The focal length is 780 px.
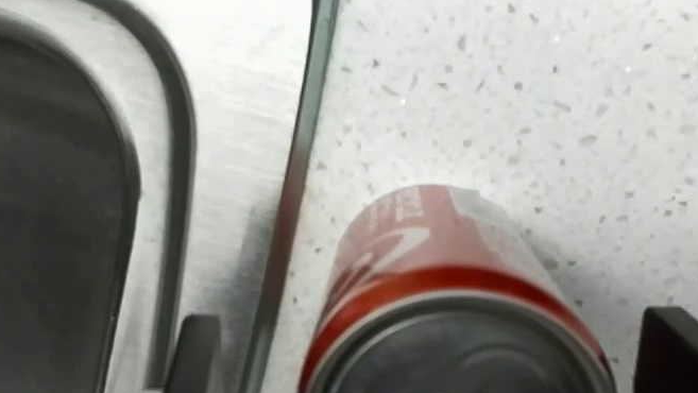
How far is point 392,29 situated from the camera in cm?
22.1

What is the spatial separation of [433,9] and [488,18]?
1.5 cm

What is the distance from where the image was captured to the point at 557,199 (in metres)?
0.227

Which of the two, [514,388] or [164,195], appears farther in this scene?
[164,195]

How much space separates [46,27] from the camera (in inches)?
9.04

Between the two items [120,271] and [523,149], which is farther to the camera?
[120,271]

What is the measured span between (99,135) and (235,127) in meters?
0.154

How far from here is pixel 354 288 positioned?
0.483ft

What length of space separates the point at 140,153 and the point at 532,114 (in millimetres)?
115

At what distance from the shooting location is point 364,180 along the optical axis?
229 mm

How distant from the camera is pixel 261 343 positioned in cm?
23.7

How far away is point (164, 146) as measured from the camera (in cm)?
23.1

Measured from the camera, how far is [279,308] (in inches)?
9.30

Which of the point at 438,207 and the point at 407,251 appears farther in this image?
the point at 438,207

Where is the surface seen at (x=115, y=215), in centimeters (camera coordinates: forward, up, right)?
(36.2, -0.9, -11.2)

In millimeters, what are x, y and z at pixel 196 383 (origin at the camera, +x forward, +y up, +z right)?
(125, -31, -25)

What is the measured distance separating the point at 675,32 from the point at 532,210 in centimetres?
5.9

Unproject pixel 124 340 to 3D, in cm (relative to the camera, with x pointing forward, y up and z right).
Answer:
(24.2, -4.6, -7.2)

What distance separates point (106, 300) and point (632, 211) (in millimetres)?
251

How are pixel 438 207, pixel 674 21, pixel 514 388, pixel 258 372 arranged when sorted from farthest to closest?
1. pixel 258 372
2. pixel 674 21
3. pixel 438 207
4. pixel 514 388

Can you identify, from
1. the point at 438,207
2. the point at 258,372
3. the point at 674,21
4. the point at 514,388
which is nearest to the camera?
the point at 514,388

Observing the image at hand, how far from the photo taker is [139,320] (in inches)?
9.44
